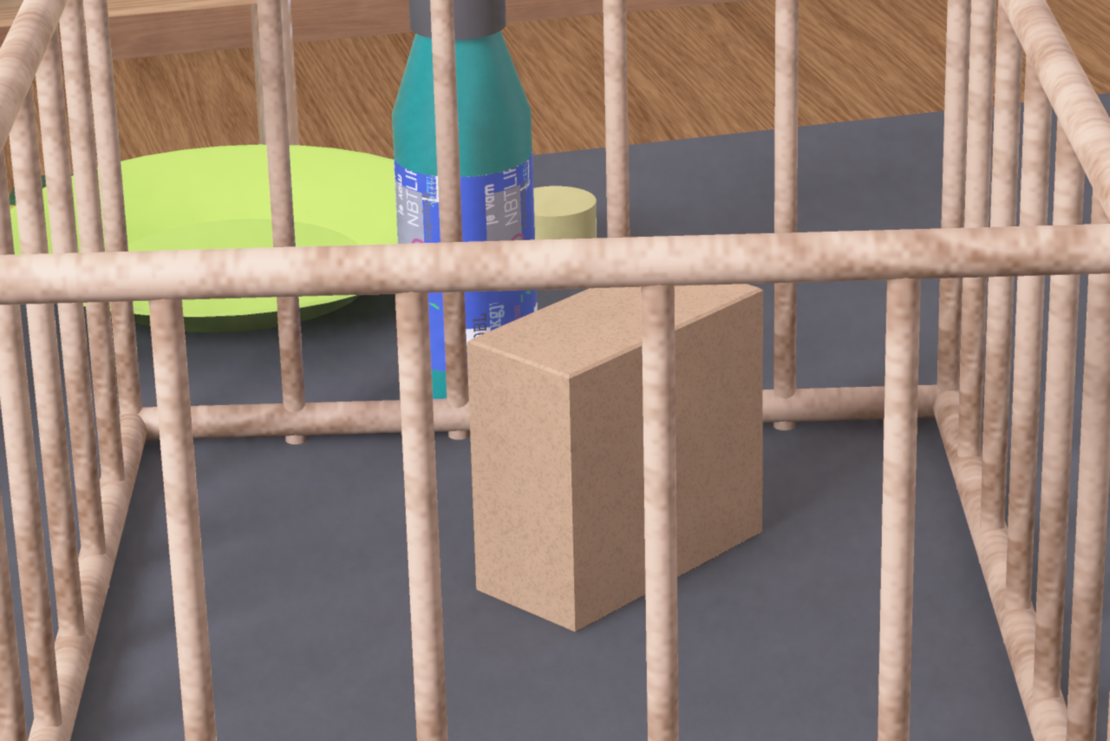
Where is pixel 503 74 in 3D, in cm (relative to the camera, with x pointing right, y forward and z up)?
(-1.6, 95.8, 9.2)

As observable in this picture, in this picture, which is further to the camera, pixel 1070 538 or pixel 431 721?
pixel 1070 538

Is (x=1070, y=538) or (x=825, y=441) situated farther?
(x=825, y=441)

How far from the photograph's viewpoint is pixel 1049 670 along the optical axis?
0.791 m

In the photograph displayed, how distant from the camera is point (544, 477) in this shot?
0.845m

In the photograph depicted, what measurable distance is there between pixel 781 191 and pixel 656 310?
305 millimetres

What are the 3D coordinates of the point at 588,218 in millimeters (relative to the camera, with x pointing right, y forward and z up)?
(12, 1098, 54)

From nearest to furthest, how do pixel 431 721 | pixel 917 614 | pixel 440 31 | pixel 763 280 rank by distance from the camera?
pixel 763 280
pixel 431 721
pixel 917 614
pixel 440 31

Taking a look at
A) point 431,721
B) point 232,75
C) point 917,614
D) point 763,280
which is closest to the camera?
point 763,280

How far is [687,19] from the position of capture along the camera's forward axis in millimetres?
4474

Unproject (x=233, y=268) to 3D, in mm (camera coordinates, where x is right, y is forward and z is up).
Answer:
(-66, 639, 21)

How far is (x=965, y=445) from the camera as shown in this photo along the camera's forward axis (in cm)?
92.6

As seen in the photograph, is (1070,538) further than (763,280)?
Yes

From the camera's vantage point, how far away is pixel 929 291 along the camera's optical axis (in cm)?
107.8

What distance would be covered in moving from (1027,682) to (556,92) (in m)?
3.416

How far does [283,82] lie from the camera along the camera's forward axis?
3.046ft

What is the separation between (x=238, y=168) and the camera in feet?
3.818

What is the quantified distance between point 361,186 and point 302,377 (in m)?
0.193

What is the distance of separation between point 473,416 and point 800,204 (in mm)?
330

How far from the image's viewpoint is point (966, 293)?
907 millimetres

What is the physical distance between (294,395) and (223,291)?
0.329m

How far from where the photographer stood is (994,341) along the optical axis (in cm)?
86.0

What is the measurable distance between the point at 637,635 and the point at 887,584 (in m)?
0.191
